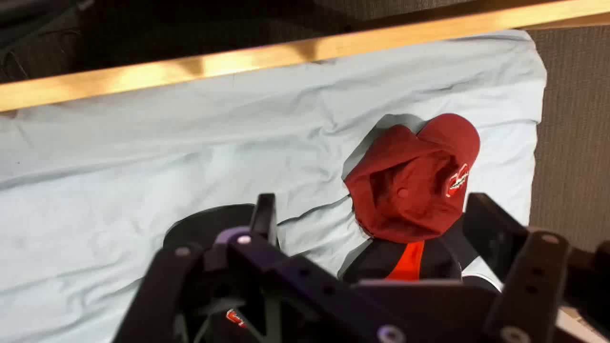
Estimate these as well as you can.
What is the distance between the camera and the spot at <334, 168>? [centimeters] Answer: The spot at <334, 168> sits about 52.6 cm away.
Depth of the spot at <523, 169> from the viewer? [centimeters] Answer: 63.0 cm, roughly.
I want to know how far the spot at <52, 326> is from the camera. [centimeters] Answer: About 48.1 cm.
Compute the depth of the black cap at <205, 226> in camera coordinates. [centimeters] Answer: Looks like 49.1 cm.
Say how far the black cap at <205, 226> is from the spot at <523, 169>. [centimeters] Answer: I'd say 55.7 cm.
